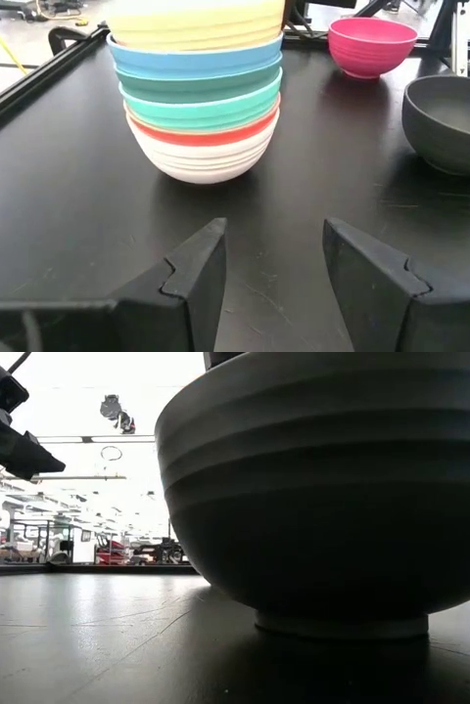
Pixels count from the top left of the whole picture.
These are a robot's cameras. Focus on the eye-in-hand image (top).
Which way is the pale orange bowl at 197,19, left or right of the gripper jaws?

left

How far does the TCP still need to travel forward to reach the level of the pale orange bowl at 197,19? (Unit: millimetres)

130

